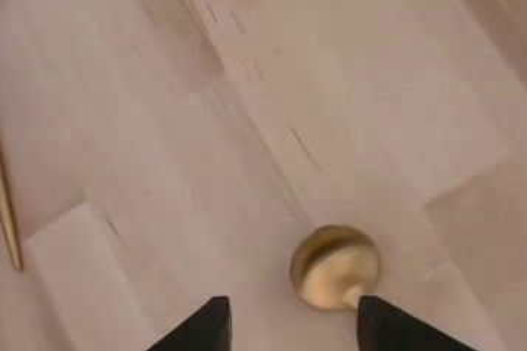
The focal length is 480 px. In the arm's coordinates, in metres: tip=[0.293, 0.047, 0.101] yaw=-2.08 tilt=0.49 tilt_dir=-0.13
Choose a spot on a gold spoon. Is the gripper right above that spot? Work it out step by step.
Gold spoon: at (337, 258)
Spot straight below the gripper: (327, 295)
Error right in the picture: about 0.005 m
Error up in the picture: about 0.016 m
Picture right, in the arm's axes = (cos(yaw), sin(yaw)) = (cos(-2.08), sin(-2.08)) = (-0.487, -0.873)
Picture up, in the arm's axes = (-sin(yaw), cos(yaw)) = (0.873, -0.487)
Move = error right * picture right + error up * picture up = 0.005 * (-0.487, -0.873) + 0.016 * (0.873, -0.487) = (0.012, -0.012) m
Target = tip + move = (0.293, 0.047) + (0.012, -0.012) = (0.305, 0.035) m
Length of the move = sqrt(0.012^2 + (-0.012)^2) = 0.017 m
Lined up (within 0.02 m)? 0.017 < 0.02, so yes
